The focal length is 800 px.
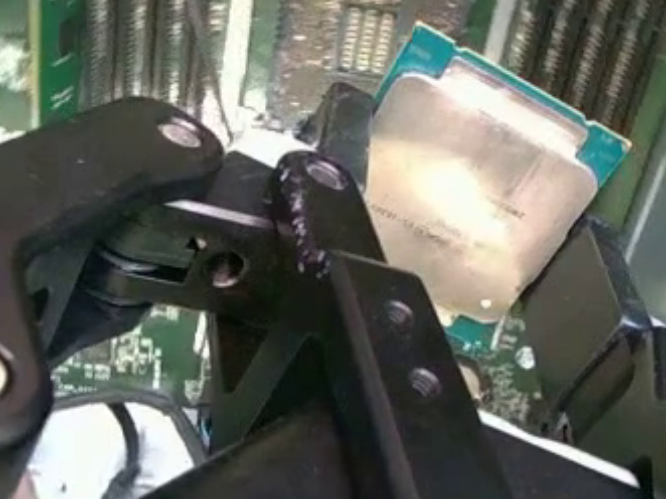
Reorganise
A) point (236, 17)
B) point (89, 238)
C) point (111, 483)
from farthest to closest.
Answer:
point (111, 483), point (236, 17), point (89, 238)

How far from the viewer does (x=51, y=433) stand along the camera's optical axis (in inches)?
12.62

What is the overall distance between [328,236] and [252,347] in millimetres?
21

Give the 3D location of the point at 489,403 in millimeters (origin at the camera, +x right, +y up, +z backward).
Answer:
(57, -56, -288)

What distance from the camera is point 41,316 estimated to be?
90 millimetres

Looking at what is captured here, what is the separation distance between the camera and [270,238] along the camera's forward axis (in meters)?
0.106

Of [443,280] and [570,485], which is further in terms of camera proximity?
[443,280]

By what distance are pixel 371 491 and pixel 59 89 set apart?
0.176m

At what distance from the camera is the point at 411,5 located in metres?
0.216

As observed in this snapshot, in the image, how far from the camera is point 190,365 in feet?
0.934

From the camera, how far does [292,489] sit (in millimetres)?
69

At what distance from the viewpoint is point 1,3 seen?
22.4 cm

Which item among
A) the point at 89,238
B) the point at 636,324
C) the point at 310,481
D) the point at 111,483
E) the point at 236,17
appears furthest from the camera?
the point at 111,483

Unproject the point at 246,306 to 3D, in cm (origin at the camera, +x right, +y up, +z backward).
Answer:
(-1.1, -0.8, -10.9)

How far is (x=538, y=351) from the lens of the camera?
0.459ft

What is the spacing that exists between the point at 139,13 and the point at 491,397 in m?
0.174

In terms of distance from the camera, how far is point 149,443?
1.047 ft

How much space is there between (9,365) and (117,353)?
0.735 feet

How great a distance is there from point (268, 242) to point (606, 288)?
0.192ft

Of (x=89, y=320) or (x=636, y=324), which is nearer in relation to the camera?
(x=89, y=320)

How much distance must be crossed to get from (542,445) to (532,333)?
5.9 centimetres

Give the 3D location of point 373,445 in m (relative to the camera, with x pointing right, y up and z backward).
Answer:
(0.004, -0.017, -0.071)

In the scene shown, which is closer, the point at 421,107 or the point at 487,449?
the point at 487,449
